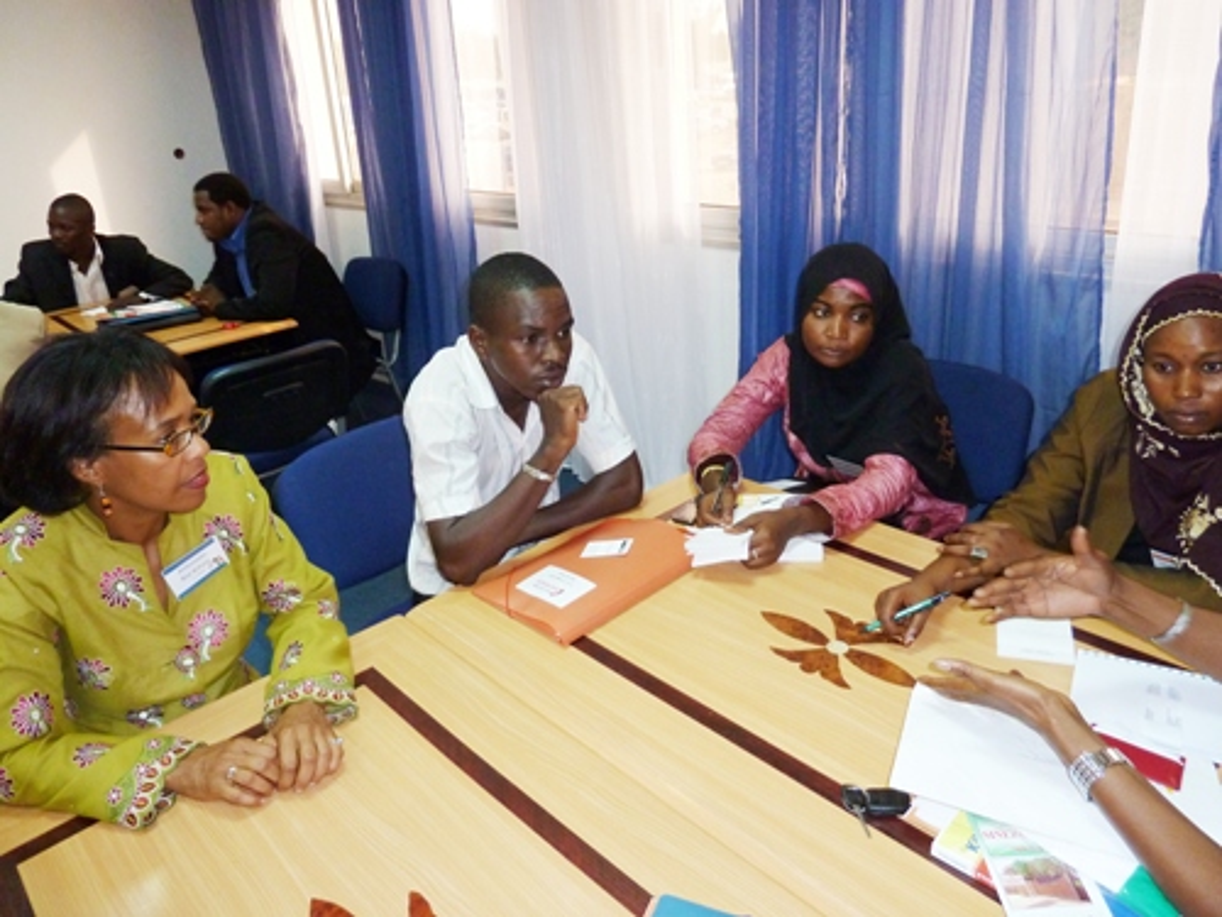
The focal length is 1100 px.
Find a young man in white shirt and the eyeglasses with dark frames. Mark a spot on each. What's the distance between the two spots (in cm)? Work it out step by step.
Young man in white shirt: at (512, 429), depth ~ 196.9 cm
Eyeglasses with dark frames: at (174, 438), depth ~ 143.9 cm
Gap in the image plane ~ 39.4 cm
Depth gap = 196.9 - 143.9 = 53.0 cm
Distance = sqrt(gap in the image plane**2 + depth gap**2) = sqrt(39.4**2 + 53.0**2) = 66.0 cm
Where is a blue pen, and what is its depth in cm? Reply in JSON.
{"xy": [910, 610], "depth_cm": 153.8}
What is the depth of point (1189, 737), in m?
1.34
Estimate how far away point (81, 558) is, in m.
1.43
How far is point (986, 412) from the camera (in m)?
2.16
